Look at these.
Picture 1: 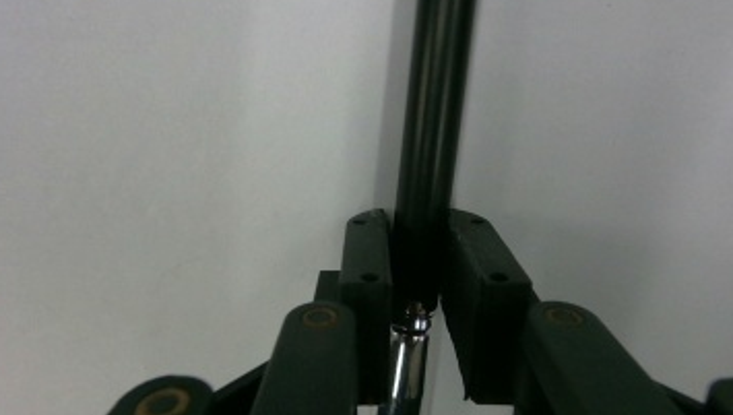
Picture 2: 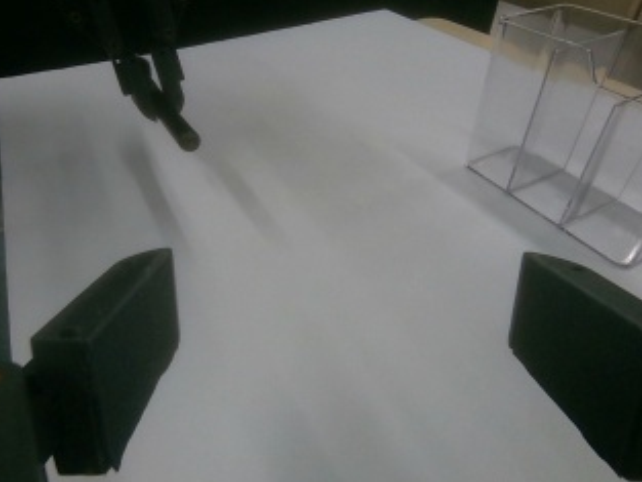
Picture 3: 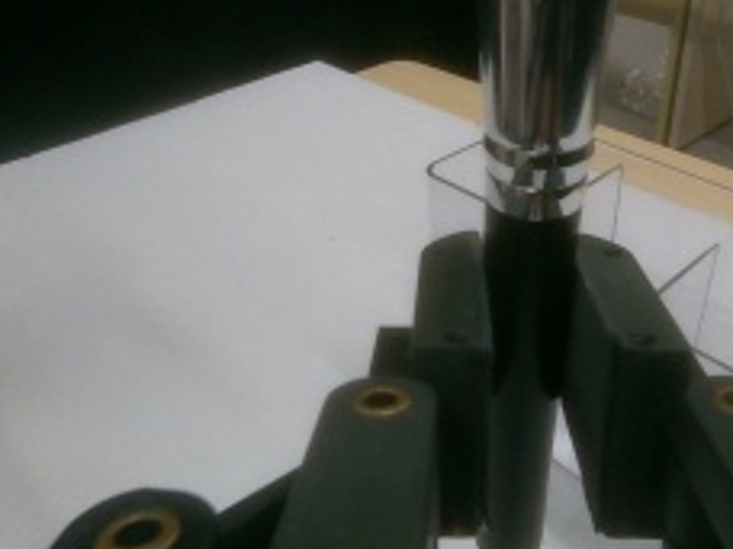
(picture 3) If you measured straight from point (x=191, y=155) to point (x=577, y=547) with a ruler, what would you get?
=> It comes to 0.364 m.
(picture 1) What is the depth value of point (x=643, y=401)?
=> 0.048 m or so.
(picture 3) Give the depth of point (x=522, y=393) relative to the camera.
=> 0.087 m from the camera.
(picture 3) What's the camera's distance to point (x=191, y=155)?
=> Roughly 0.490 m.
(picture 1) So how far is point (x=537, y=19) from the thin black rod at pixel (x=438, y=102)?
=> Estimated: 0.035 m.
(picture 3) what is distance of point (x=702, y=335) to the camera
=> Roughly 0.242 m.
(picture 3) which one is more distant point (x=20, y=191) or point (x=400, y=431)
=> Point (x=20, y=191), I'd say.
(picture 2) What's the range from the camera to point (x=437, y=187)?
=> I'd say 0.311 m.
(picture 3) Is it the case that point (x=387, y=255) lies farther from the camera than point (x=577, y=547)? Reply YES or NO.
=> YES
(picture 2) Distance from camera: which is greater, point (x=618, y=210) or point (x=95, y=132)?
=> I think point (x=95, y=132).
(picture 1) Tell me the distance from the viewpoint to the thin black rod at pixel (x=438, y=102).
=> It's about 0.080 m away.
